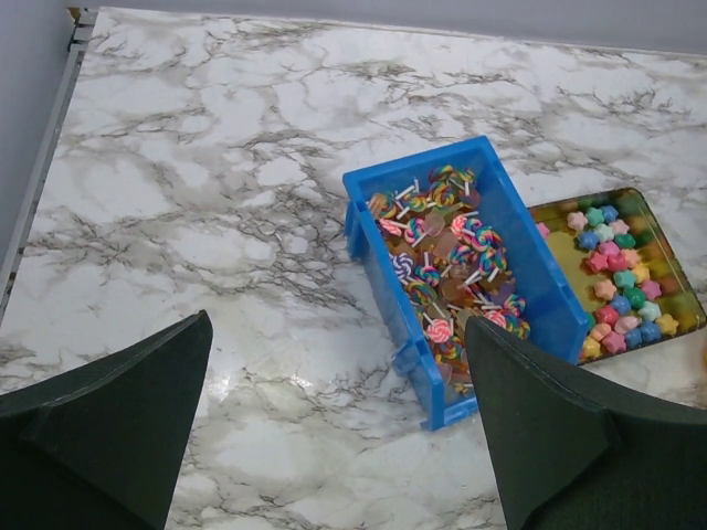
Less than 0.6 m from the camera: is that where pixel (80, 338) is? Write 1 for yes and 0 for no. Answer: 1
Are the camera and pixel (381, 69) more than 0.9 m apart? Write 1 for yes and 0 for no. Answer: 0
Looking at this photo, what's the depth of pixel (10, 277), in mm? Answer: 459
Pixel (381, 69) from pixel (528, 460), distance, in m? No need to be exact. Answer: 0.59
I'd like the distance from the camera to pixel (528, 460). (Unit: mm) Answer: 97
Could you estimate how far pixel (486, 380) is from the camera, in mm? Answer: 127
